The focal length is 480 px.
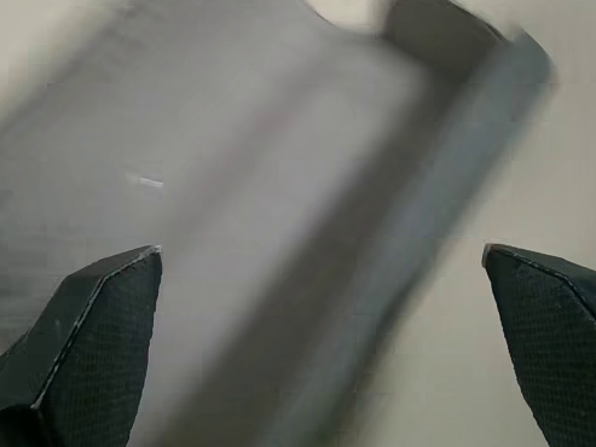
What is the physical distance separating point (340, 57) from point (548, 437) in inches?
5.24

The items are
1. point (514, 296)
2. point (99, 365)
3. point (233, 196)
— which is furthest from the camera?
point (233, 196)

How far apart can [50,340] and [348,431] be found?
0.068 metres

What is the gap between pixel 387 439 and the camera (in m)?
0.099

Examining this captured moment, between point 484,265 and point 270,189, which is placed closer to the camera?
point 484,265

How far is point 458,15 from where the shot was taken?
16.9cm

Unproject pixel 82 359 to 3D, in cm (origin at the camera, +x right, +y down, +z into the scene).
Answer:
(-2.9, 1.9, 6.4)

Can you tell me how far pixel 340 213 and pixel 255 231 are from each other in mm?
26

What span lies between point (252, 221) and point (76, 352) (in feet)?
0.279

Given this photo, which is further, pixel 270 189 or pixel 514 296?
pixel 270 189

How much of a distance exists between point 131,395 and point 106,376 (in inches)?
0.40

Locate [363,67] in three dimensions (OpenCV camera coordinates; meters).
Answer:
(0.023, -0.055, 0.167)

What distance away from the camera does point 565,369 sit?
7.5cm

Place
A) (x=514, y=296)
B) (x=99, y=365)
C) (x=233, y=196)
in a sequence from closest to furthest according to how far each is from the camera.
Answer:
(x=99, y=365)
(x=514, y=296)
(x=233, y=196)

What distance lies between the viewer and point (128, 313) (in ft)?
0.262

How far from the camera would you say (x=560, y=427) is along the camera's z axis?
0.253 feet

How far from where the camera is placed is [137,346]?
0.082 m

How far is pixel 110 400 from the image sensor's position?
71mm

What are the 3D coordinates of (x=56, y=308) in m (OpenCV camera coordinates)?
(-0.035, 0.013, 0.068)

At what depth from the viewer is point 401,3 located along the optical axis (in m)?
0.175

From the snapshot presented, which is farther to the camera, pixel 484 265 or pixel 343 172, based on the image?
pixel 343 172

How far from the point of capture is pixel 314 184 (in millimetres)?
150

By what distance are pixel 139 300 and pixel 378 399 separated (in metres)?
0.056
